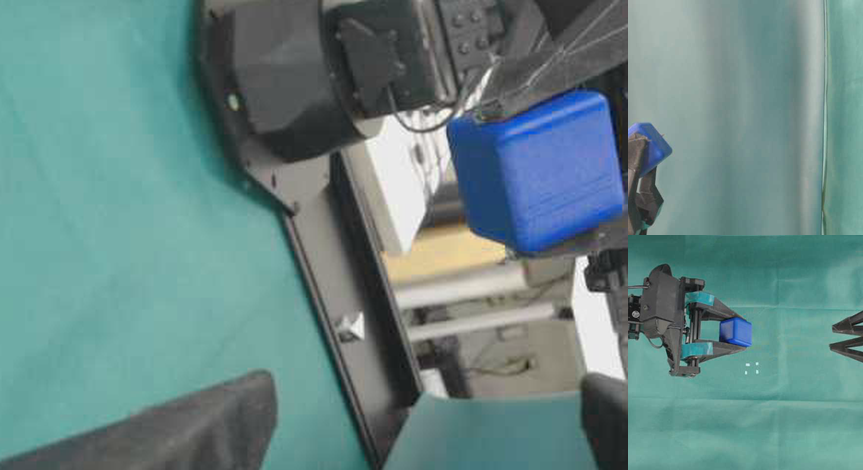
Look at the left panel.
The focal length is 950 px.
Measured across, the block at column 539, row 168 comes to 5.2 cm.
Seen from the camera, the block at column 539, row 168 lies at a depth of 28.5 cm.
